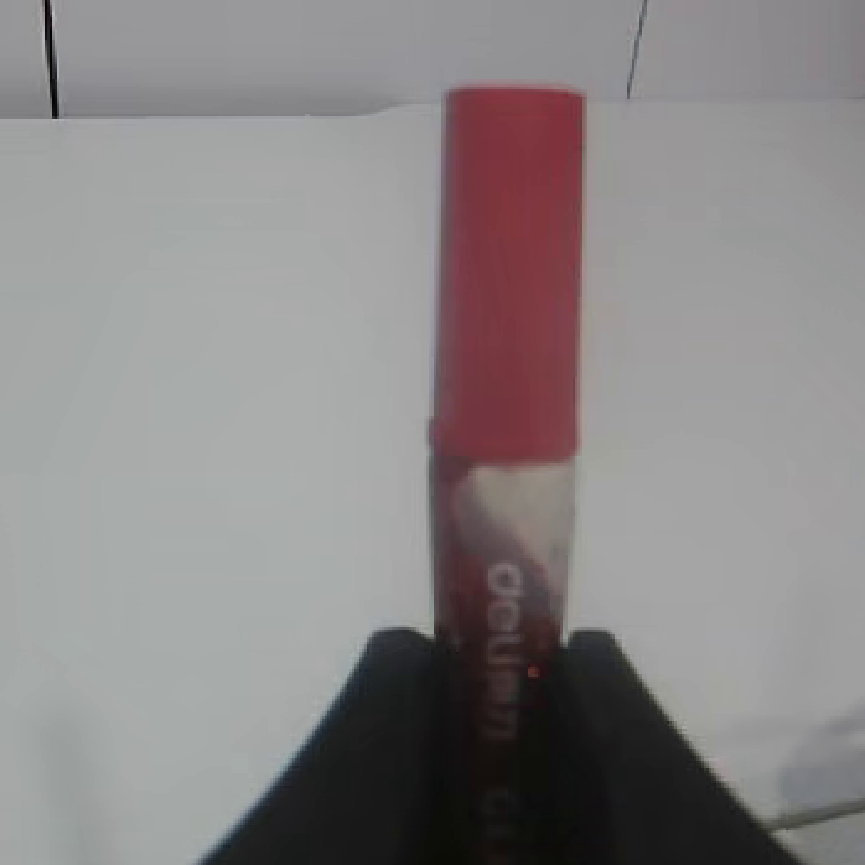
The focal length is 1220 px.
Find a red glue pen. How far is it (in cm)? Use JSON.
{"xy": [504, 430], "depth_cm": 10.6}
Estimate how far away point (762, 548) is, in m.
0.49
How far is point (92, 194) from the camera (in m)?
0.69
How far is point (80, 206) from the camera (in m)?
0.67
